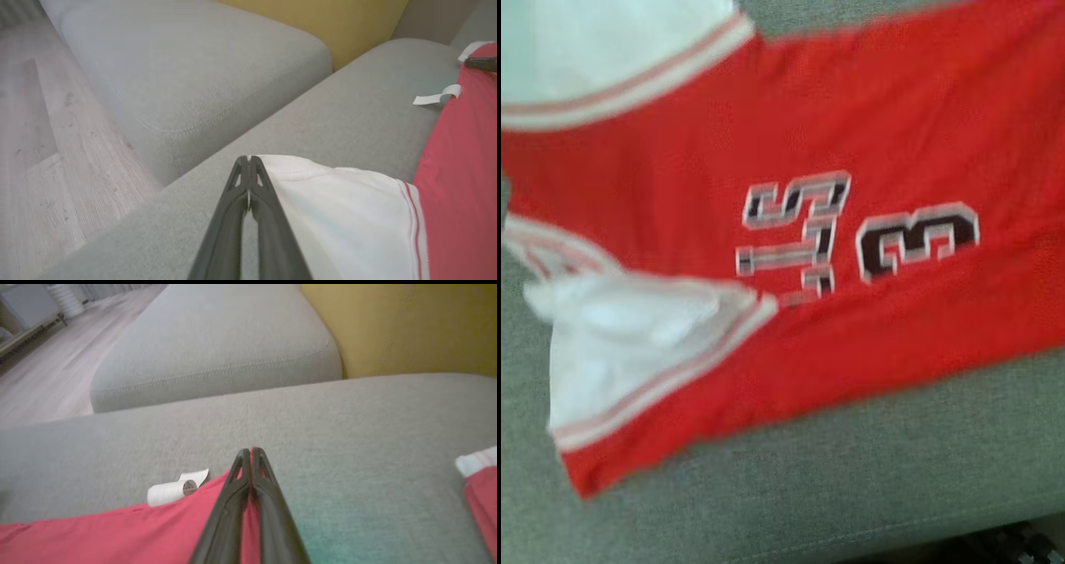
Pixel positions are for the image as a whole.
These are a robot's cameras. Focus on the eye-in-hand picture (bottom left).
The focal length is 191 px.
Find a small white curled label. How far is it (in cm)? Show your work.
Location: (175, 488)
Endpoints: (147, 500), (208, 475)
Size in pixels = √((208 − 147)² + (500 − 475)²) = 66 px
Real size ≈ 5.1 cm
Depth = focal length × real size ÷ size in pixels = 191 × 5.1 ÷ 66 = 14.8 cm
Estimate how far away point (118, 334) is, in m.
1.60
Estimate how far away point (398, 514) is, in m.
0.12
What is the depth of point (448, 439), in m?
0.16
